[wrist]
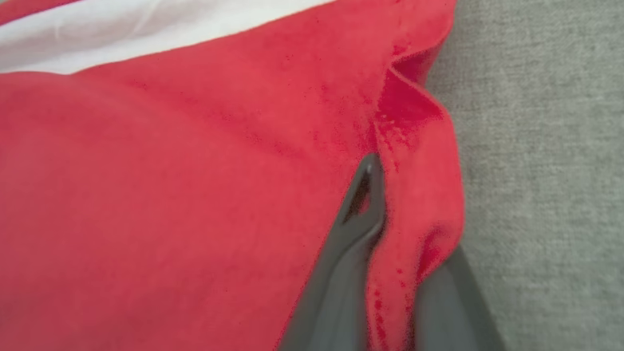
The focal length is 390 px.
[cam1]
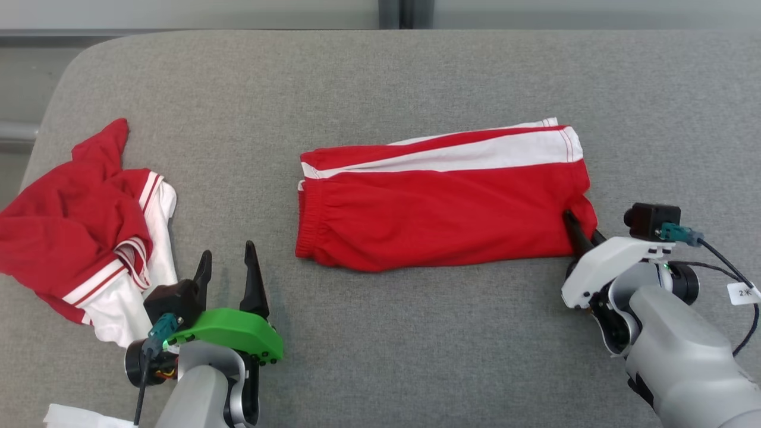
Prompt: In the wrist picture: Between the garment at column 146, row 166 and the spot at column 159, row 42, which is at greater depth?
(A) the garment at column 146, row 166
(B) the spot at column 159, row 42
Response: (B)

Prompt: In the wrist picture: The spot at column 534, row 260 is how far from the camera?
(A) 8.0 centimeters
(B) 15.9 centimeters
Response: (A)

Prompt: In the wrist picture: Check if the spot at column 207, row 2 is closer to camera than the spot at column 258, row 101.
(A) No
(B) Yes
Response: (A)

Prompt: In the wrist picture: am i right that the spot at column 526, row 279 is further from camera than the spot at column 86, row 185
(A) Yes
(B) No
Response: (B)

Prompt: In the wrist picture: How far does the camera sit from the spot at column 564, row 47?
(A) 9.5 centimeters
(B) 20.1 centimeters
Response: (A)

